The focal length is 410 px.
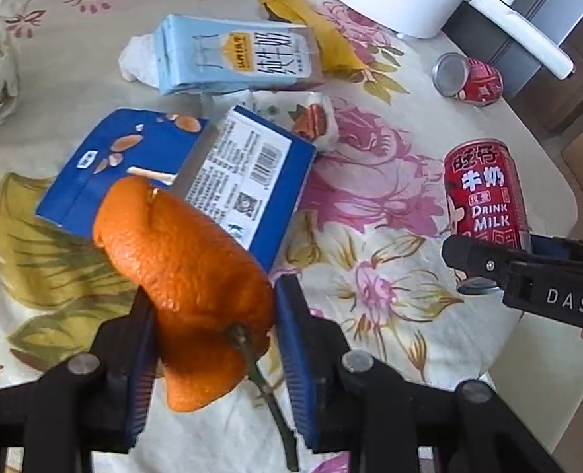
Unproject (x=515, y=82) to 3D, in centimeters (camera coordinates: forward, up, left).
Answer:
(56.6, 23.4, -38.4)

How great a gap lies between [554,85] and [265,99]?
0.76 meters

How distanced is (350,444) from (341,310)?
177 mm

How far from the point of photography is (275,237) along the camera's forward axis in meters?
0.22

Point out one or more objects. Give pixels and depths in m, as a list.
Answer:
- orange peel (193, 292): 0.103 m

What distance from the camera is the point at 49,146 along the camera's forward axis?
21.2 cm

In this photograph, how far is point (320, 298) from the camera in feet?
0.81

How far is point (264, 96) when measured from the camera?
27.0cm

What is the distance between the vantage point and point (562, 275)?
0.457 ft

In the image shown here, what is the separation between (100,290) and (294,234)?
4.84 inches

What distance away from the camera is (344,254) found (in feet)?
0.88

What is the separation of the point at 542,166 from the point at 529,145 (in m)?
0.03

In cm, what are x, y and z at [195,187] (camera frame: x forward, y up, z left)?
(20.6, 2.5, 4.9)

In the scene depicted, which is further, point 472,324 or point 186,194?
point 472,324

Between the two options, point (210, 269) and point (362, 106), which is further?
point (362, 106)

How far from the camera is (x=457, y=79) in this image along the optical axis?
0.39 m

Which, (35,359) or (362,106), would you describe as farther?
(362,106)

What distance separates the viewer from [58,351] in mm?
170
